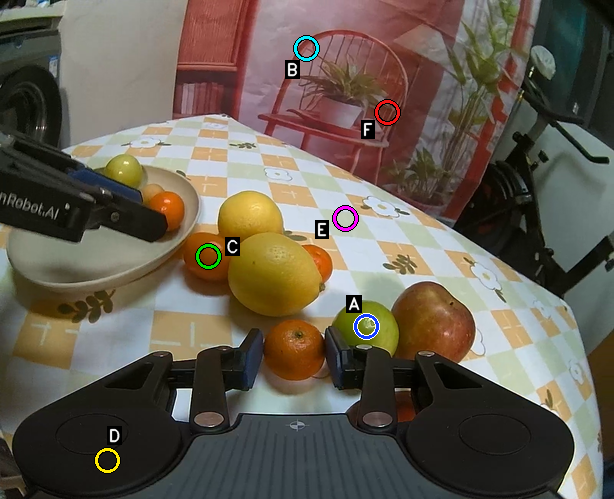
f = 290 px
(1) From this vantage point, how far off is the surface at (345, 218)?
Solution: 343 mm.
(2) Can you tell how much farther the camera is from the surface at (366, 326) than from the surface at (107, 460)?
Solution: 128 mm.
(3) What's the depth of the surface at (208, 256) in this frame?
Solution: 200 mm.
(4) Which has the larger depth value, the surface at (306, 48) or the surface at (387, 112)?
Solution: The surface at (387, 112).
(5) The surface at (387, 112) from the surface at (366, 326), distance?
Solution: 926 mm.
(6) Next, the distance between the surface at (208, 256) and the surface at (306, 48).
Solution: 806 mm.
